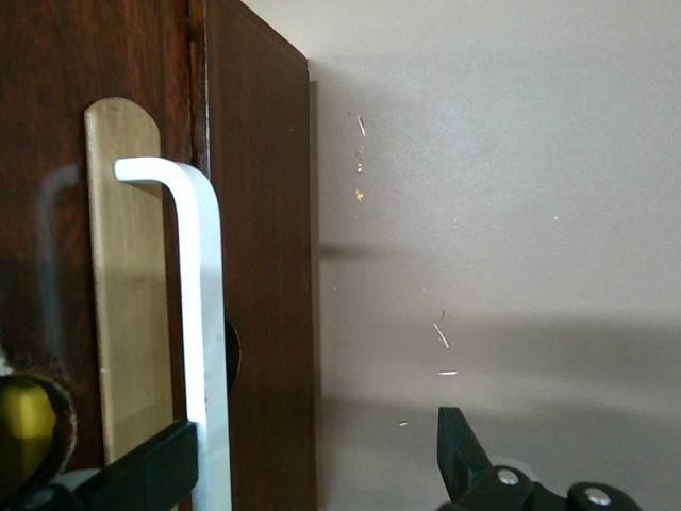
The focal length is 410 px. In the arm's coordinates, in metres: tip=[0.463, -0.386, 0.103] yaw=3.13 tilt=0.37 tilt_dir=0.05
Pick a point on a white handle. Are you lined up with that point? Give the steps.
White handle: pixel (203, 299)
Spot straight below the gripper: (391, 336)
Offset right in the image ~ -0.020 m
Offset up in the image ~ 0.054 m
Image right, in the arm's axes = (cos(yaw), sin(yaw)) = (cos(3.13), sin(3.13)) = (-1.000, 0.012)
Image up, in the arm's axes = (-sin(yaw), cos(yaw)) = (-0.012, -1.000)
Move = offset right * image right + offset up * image up = -0.020 * (-1.000, 0.012) + 0.054 * (-0.012, -1.000) = (0.019, -0.054) m
New position = tip + move = (0.463, -0.386) + (0.019, -0.054) = (0.482, -0.440) m
Length of the move = sqrt(0.019**2 + (-0.054)**2) = 0.057 m
Lined up (within 0.02 m)? 0.057 >= 0.02, so no
